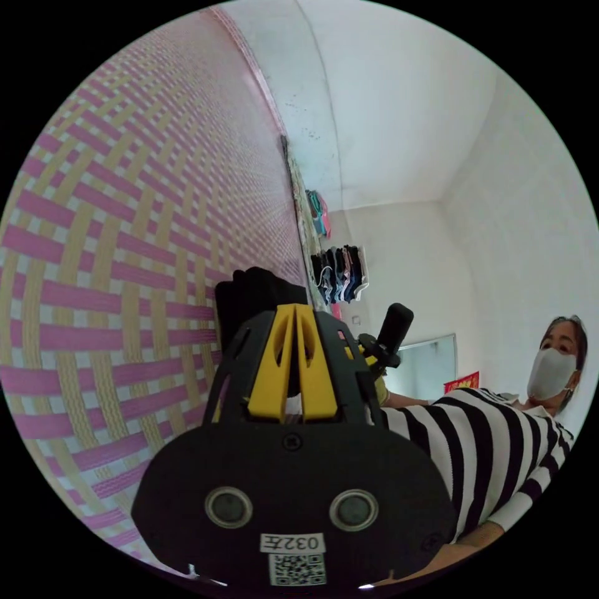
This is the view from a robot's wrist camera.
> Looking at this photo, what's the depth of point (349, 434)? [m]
0.048 m
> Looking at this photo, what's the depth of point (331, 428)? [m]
0.050 m
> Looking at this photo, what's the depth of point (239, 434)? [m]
0.047 m
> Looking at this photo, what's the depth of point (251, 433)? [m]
0.048 m
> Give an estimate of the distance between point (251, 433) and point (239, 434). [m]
0.004 m
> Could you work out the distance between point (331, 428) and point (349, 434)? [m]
0.007 m
